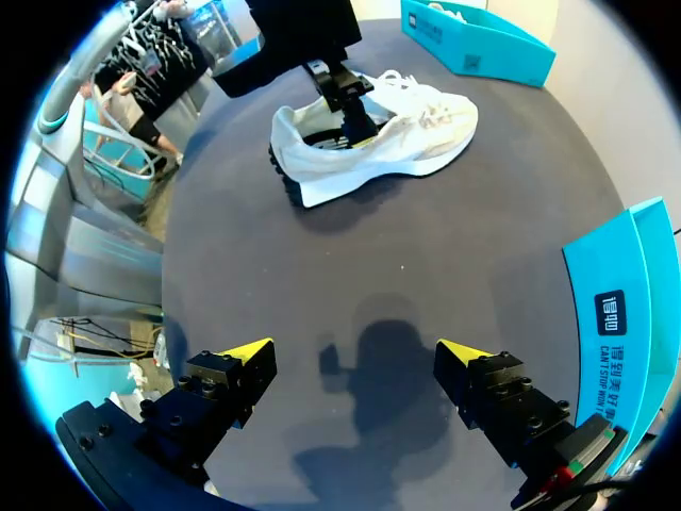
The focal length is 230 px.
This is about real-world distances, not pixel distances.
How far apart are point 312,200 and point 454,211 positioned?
176mm

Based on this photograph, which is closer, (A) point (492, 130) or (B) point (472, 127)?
(B) point (472, 127)

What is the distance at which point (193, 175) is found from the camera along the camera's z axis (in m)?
0.340

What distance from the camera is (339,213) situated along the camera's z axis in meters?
0.271

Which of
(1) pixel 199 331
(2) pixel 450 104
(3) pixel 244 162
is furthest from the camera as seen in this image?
(3) pixel 244 162

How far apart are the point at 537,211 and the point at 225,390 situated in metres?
0.373

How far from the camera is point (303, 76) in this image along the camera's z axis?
37.1 cm

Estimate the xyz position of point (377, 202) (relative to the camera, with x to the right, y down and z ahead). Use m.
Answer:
(0.027, -0.072, 0.268)

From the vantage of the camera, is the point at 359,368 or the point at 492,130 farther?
the point at 492,130

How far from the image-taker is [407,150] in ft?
0.741

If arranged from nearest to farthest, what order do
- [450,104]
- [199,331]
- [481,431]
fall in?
[481,431]
[450,104]
[199,331]

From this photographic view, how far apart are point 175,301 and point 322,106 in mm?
367

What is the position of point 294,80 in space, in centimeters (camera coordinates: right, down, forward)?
(-14.0, -41.3, 37.1)

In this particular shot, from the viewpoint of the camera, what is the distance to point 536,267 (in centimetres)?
22.0

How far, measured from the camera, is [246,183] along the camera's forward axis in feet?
1.006

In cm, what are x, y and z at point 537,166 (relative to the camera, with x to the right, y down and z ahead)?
(29.8, -15.6, 25.0)

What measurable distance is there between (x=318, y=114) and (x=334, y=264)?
183 millimetres

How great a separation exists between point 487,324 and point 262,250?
29.1 centimetres

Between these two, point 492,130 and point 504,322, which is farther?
point 492,130

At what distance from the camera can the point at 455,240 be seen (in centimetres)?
24.4

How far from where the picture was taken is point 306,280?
0.257 m

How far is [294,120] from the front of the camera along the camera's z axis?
21.2 centimetres

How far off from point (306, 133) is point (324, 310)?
21.5 cm
